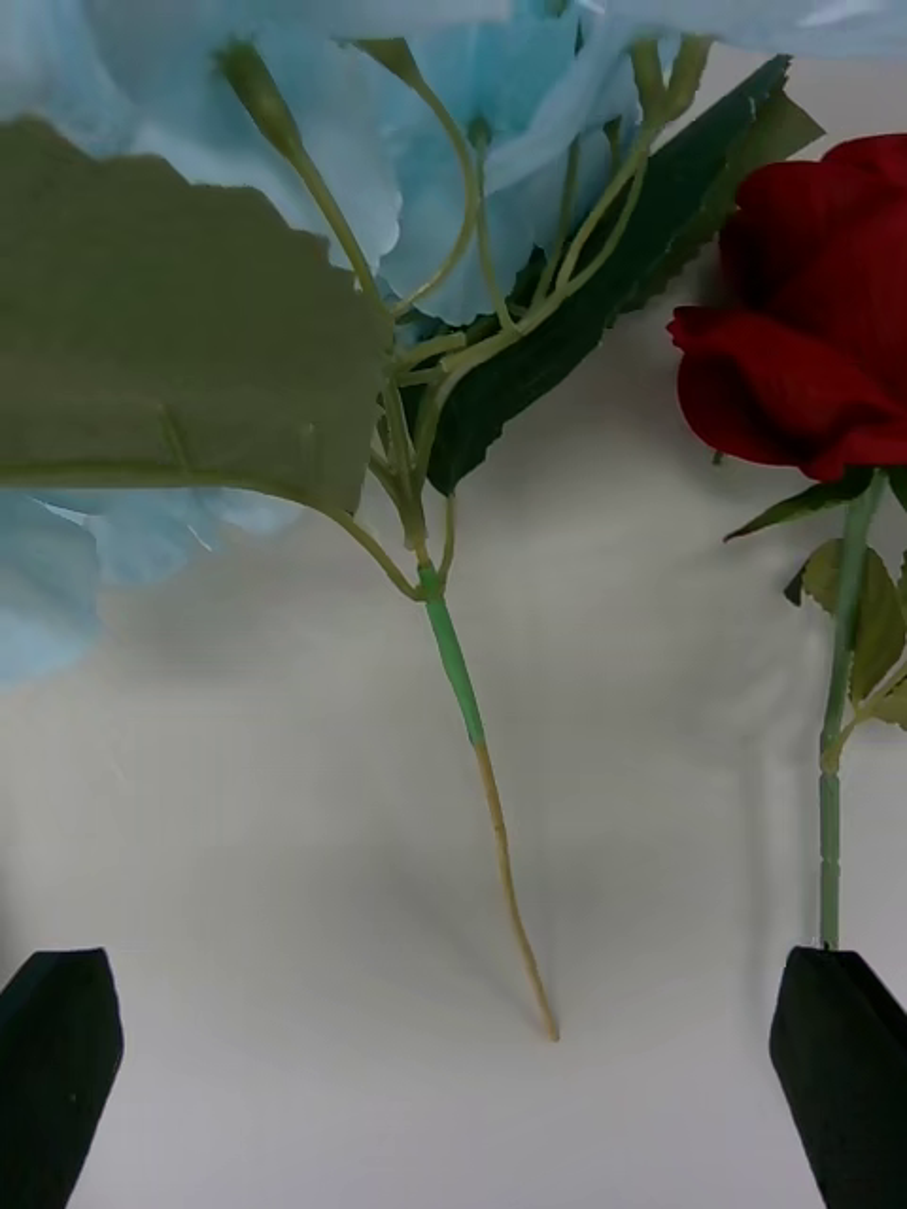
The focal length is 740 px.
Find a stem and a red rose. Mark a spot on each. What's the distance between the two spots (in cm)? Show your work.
Stem: at (463, 703), depth ≈ 19.4 cm
Red rose: at (817, 354), depth ≈ 13.7 cm
Offset in the image plane ≈ 9.7 cm
Depth offset = 19.4 - 13.7 = 5.7 cm
Total distance = sqrt(offset in the image plane^2 + depth offset^2) = sqrt(9.7^2 + 5.7^2) = 11.3 cm
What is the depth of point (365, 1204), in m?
0.249
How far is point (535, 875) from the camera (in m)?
0.220
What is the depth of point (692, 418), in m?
0.171
